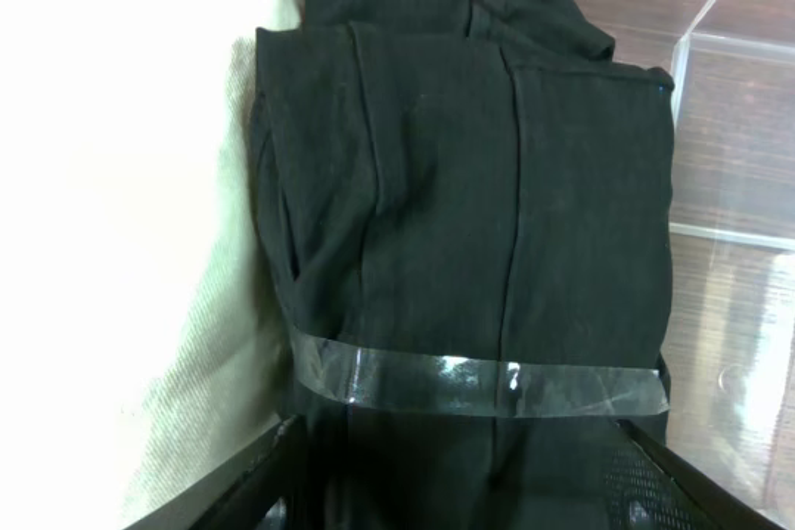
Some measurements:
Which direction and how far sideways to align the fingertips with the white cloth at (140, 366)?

The left/right gap between the gripper fingers and the white cloth measures 74 millimeters to the left.

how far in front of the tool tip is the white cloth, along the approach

Ignoring sideways offset, the white cloth is ahead of the fingertips along the gripper's axis by 16 millimeters.

